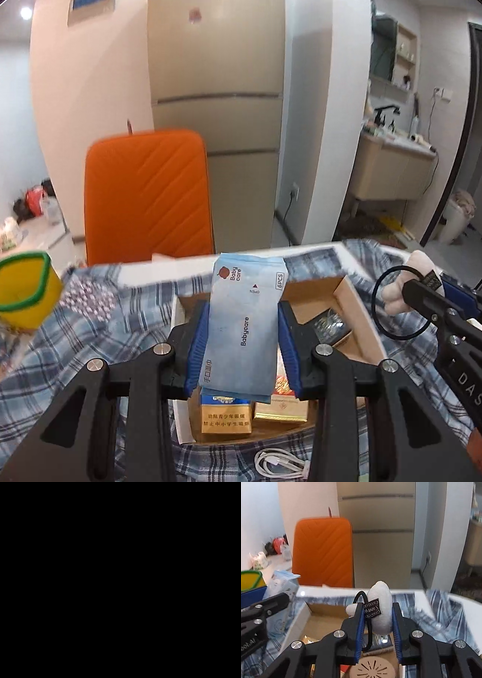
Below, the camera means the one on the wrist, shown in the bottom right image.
(1) Range to the box seen at (304, 617) in mm?
Solution: 329
(2) Range to the point at (274, 630) in mm?
Solution: 148
(3) Range to the plush seen at (384, 611) in mm?
Solution: 104
(4) Range to the point at (403, 611) in mm?
Solution: 340
(5) Range to the point at (366, 603) in mm?
Solution: 118
(6) Range to the point at (344, 584) in mm?
Solution: 603
